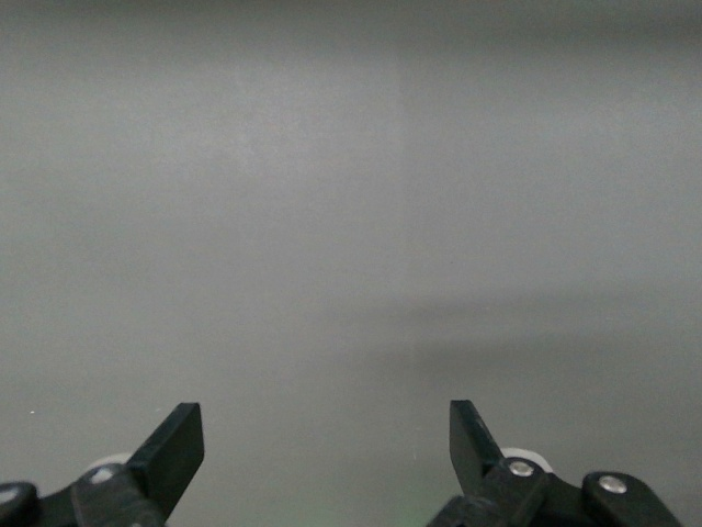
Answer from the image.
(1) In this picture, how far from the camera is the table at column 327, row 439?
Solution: 636 mm
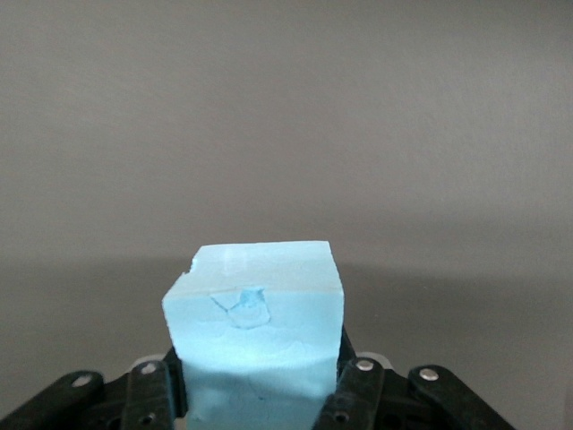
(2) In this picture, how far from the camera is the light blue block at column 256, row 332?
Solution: 117 mm
